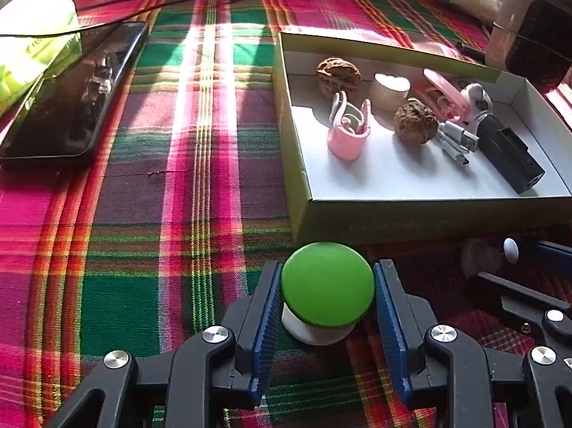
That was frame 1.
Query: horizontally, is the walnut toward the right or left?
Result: right
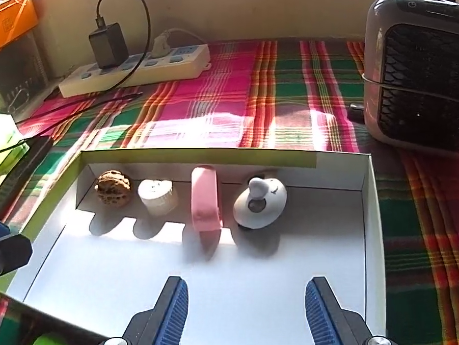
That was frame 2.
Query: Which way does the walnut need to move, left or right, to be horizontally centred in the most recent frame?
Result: right
